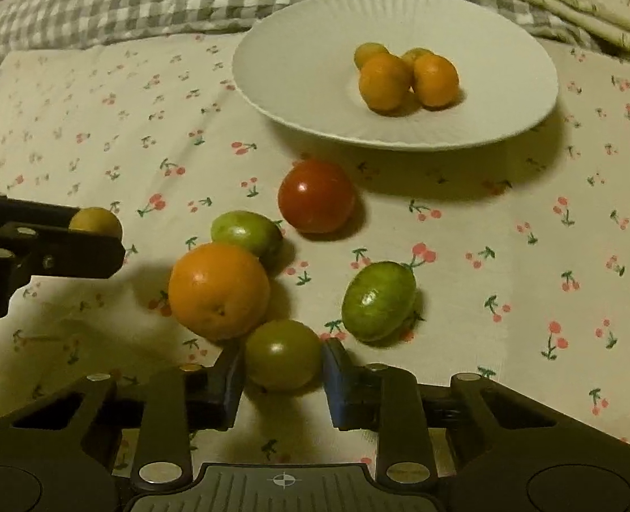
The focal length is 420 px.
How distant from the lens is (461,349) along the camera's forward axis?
0.552 ft

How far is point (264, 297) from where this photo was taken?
0.17m

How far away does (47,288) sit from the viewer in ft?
0.67

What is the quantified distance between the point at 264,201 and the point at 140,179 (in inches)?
3.39

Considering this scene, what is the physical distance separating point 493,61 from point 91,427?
302 mm

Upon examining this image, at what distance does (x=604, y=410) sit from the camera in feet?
0.46

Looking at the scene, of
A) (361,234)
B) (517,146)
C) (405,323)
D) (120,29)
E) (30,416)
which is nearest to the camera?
(30,416)

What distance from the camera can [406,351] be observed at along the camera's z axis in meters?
0.17

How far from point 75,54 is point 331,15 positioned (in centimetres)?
31.1

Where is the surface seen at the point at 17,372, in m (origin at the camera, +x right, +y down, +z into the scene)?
(-0.155, 0.063, 0.176)

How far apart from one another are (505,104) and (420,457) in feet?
0.74

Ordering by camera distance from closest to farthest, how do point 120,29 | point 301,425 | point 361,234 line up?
point 301,425, point 361,234, point 120,29

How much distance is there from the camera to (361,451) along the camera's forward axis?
148mm

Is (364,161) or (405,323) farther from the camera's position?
(364,161)

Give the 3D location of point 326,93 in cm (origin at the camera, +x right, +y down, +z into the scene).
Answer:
(0.9, -10.8, 26.8)

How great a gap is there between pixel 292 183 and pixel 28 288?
0.547 ft

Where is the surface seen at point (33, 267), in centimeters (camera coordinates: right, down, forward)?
(-9.2, 0.4, 11.7)

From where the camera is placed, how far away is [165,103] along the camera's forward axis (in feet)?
0.97

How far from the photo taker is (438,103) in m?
0.24

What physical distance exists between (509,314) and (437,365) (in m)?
0.04

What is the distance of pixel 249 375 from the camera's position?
15.5 cm

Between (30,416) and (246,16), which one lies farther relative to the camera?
(246,16)

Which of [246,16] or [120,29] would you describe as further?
[120,29]
